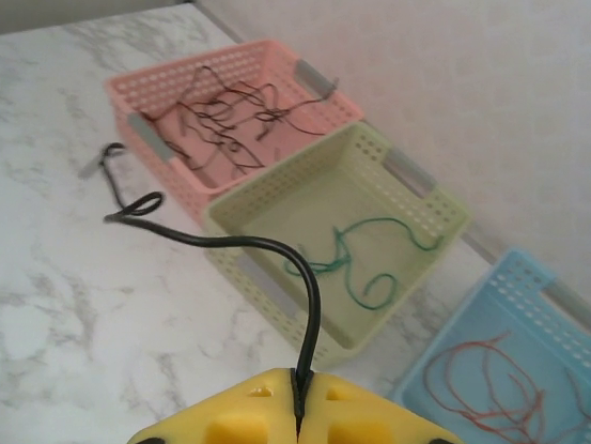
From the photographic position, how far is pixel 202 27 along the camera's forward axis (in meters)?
0.788

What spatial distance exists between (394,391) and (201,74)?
489 millimetres

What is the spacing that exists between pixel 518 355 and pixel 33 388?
54.2cm

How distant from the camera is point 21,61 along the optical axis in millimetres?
606

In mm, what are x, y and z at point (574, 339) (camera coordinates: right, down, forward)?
(352, 148, 523)

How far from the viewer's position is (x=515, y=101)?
52.8cm

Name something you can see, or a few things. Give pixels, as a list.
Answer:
- green cable [346, 261]

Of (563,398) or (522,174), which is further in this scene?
(522,174)

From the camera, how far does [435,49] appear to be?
0.570 meters

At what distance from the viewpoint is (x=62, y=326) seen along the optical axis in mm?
406

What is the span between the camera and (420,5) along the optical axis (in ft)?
1.826

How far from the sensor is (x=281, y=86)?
69.1cm

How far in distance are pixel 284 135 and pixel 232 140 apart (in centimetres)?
8.6

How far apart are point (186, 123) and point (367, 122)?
29.3 cm

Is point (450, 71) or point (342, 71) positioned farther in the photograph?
point (342, 71)

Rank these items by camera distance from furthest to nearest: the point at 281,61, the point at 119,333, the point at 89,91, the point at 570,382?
the point at 281,61 > the point at 89,91 > the point at 570,382 > the point at 119,333

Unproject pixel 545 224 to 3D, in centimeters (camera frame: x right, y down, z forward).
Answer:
(34.3, 0.3, 57.5)

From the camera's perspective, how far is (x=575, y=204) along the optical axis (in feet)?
1.757
